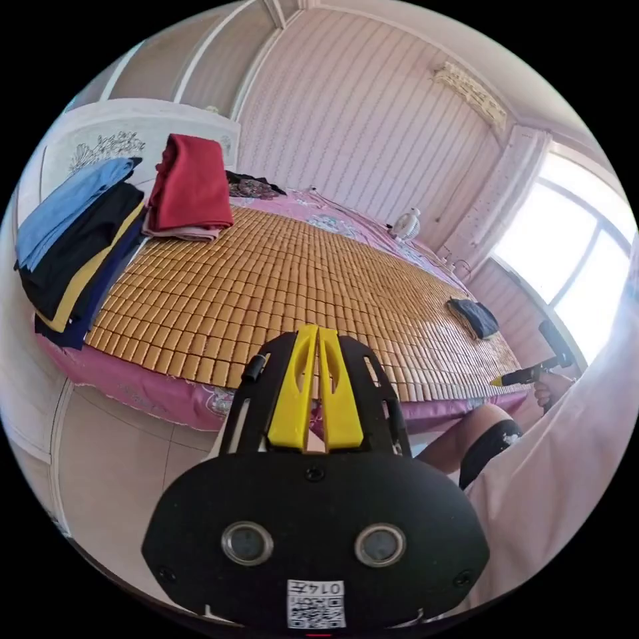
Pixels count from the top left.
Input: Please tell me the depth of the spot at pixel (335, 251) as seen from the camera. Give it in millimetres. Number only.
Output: 911
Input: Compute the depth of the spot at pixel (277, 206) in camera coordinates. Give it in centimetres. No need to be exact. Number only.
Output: 116
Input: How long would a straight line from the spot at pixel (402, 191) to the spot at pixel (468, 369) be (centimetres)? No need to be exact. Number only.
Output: 244
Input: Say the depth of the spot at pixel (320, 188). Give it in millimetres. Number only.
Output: 2009
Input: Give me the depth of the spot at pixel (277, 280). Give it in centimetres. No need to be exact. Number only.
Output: 57
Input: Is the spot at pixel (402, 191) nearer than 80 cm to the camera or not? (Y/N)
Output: N
